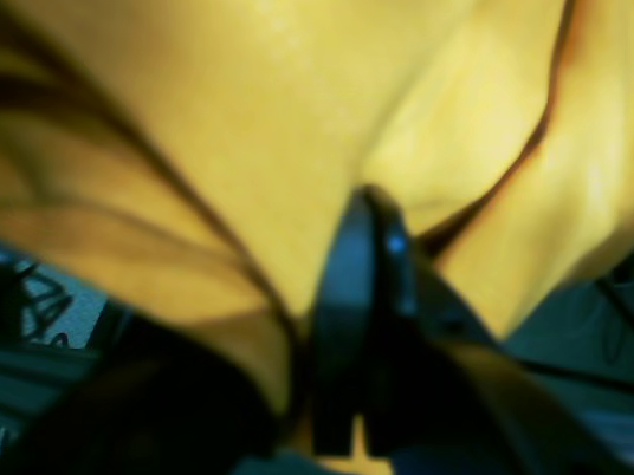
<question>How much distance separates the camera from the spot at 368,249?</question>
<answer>Approximately 9.6 centimeters.</answer>
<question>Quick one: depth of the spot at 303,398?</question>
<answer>Approximately 9.5 centimeters.</answer>
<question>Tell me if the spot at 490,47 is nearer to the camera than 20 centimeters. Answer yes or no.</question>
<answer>Yes.</answer>
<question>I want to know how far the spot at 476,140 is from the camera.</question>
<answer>Approximately 12.6 centimeters.</answer>
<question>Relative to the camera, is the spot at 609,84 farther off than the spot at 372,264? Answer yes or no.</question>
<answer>Yes.</answer>
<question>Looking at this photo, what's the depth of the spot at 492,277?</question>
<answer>Approximately 13.8 centimeters.</answer>
